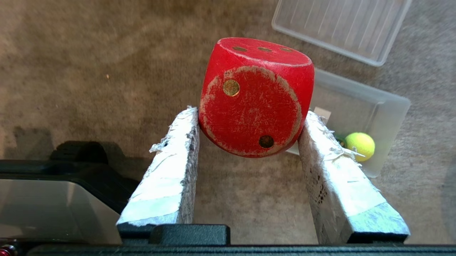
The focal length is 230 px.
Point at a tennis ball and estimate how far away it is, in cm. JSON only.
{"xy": [358, 139], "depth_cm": 49.9}
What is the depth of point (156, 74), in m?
0.532
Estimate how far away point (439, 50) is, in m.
0.518
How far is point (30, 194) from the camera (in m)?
0.318
